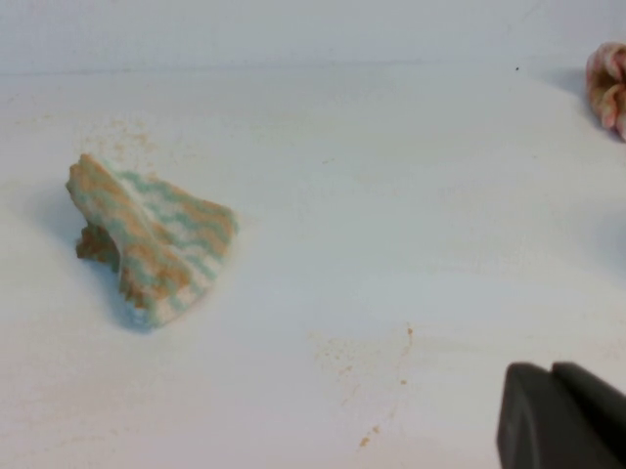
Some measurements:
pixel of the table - x=391, y=195
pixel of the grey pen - Not visible
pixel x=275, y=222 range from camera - 37.7 centimetres
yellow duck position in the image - Not in the image
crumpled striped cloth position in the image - x=152, y=239
